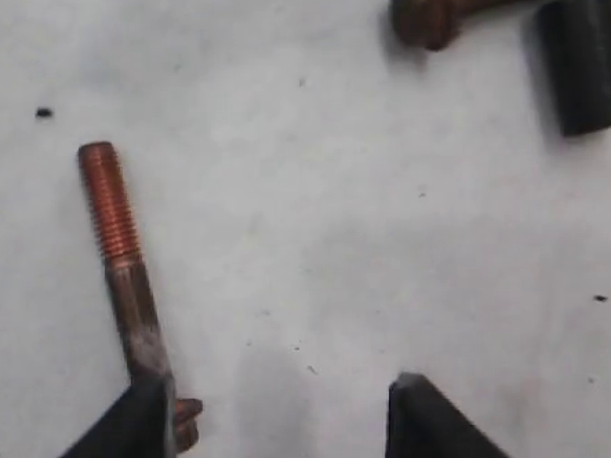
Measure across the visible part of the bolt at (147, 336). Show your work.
Real size ≈ 8.0 cm
Edge pixels: (83, 146), (186, 449)
Size in pixels = √((186 − 83)² + (449 − 146)²) = 320 px
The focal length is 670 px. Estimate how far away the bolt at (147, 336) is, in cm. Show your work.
Depth = focal length × real size ÷ size in pixels = 670 × 8.0 ÷ 320 = 16.8 cm
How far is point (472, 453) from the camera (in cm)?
9.0
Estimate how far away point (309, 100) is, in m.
0.177
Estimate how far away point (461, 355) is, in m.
0.191
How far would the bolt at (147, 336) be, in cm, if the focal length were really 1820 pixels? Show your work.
Depth = focal length × real size ÷ size in pixels = 1820 × 8.0 ÷ 320 = 45.5 cm
